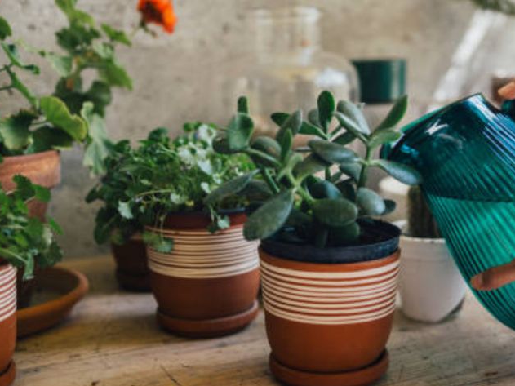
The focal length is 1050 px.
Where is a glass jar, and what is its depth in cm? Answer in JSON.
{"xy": [290, 65], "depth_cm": 157.4}
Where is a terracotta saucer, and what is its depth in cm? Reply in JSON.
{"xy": [330, 378], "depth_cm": 100.0}
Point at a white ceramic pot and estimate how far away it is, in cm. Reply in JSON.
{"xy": [428, 280], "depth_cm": 118.0}
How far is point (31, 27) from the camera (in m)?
1.379
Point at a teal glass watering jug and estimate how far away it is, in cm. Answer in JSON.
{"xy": [499, 193], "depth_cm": 102.2}
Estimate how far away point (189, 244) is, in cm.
109.7
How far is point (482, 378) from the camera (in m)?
1.046
